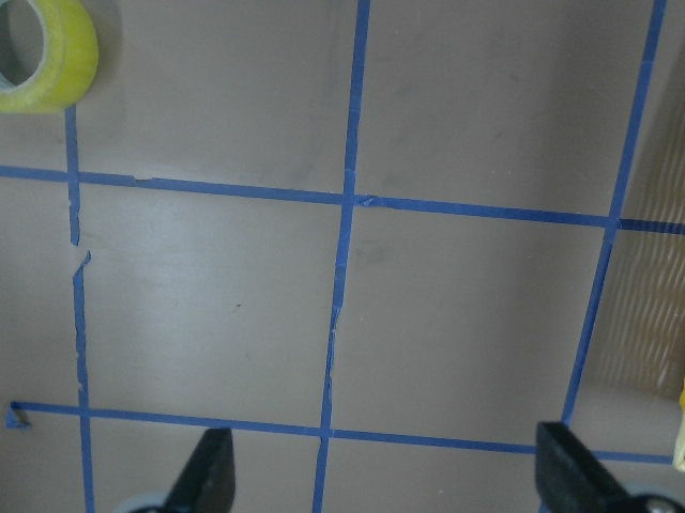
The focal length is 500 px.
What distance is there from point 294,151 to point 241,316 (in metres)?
0.16

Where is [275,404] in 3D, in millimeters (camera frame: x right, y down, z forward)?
(-69, 148, 497)

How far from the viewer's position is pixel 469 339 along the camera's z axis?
1.560 ft

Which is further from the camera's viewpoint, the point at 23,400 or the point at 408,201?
the point at 23,400

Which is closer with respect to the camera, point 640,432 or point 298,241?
point 298,241

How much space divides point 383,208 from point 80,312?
304 mm

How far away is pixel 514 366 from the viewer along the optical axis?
0.48m

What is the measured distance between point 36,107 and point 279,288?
0.807 feet

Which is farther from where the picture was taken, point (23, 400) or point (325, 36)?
point (23, 400)

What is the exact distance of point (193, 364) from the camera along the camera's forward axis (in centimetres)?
48.7

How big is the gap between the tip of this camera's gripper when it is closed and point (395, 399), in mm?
346

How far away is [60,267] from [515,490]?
504 millimetres

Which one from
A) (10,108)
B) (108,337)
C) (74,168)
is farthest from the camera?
(108,337)

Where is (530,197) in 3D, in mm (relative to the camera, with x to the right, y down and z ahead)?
(163, -52, 439)

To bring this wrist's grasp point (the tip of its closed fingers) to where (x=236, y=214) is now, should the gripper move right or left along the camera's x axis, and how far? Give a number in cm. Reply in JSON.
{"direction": "left", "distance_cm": 10.9}

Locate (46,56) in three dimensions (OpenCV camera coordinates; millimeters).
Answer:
(-224, -151, 372)

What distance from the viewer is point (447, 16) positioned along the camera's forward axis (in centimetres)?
40.2

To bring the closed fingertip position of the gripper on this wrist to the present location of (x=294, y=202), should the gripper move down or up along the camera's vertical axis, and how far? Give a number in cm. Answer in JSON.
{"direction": "up", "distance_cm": 10.6}

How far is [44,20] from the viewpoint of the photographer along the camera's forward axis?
367 mm

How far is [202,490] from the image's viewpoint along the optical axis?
11.4 cm

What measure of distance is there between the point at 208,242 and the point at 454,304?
0.23m

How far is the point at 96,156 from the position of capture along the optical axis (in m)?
0.44

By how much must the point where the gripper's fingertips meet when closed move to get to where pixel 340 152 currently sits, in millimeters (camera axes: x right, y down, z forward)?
(-15, -148, 271)

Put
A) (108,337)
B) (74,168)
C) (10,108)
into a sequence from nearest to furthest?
(10,108) → (74,168) → (108,337)

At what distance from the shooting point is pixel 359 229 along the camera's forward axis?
1.473ft

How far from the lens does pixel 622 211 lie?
441 mm

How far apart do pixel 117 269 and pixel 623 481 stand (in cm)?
55.0
